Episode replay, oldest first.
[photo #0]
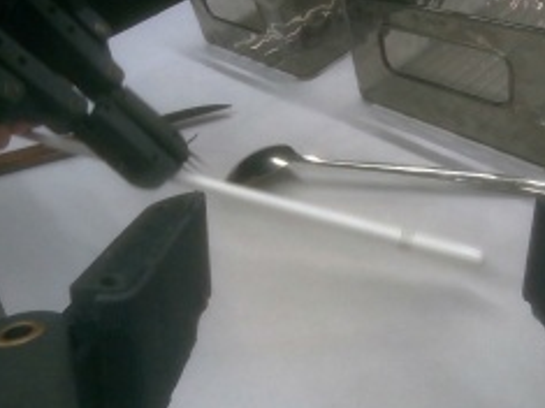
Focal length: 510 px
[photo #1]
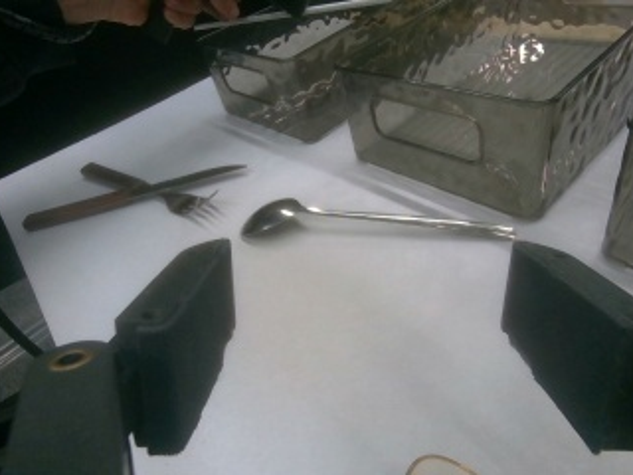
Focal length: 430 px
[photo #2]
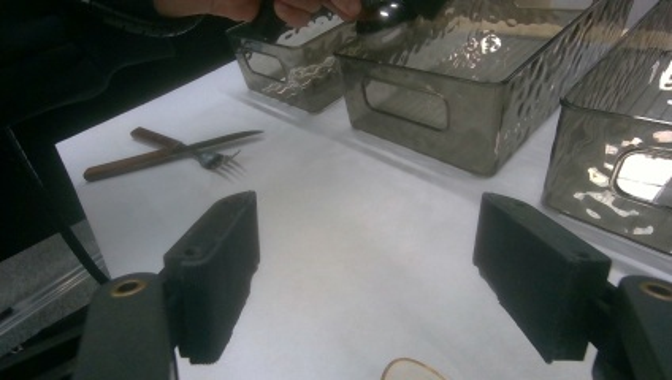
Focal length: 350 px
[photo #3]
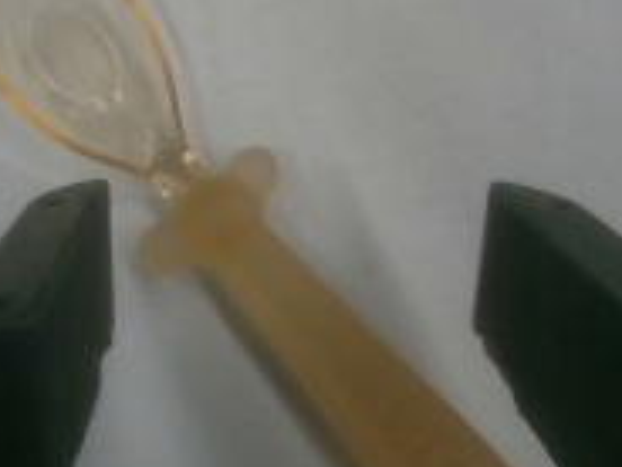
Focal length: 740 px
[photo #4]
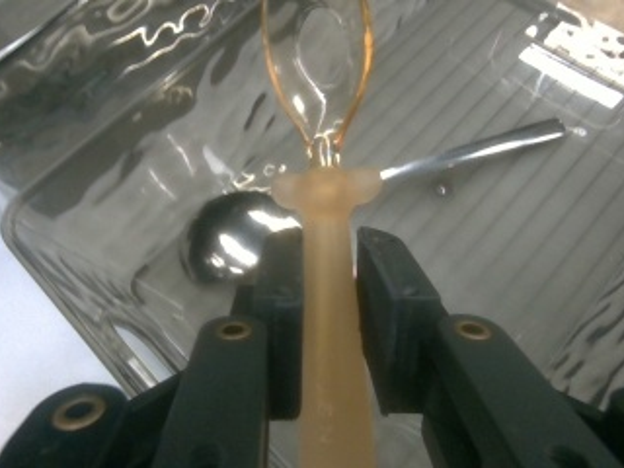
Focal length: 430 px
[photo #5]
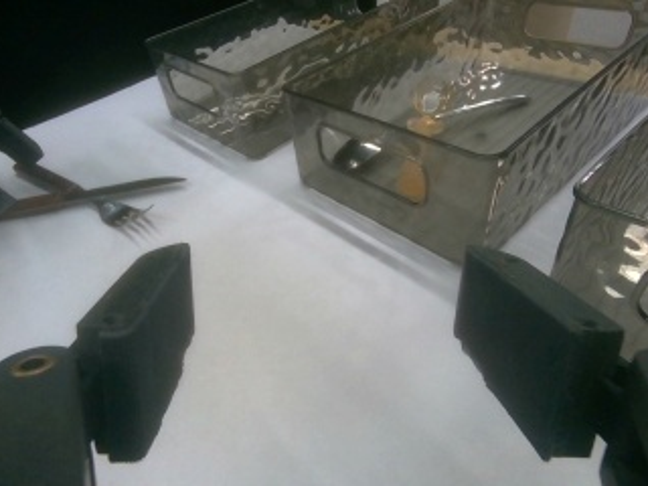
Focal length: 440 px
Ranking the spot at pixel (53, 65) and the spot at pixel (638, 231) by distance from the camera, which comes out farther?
the spot at pixel (53, 65)
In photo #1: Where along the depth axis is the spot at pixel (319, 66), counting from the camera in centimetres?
about 34.9cm
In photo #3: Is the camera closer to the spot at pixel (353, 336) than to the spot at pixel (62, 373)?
no
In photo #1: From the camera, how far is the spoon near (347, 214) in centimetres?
about 29.0cm
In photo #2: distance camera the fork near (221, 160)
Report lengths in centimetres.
about 35.2cm
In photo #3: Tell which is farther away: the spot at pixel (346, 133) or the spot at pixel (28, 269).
the spot at pixel (346, 133)
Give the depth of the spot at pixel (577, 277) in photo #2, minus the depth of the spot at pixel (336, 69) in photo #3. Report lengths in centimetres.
-7.0cm
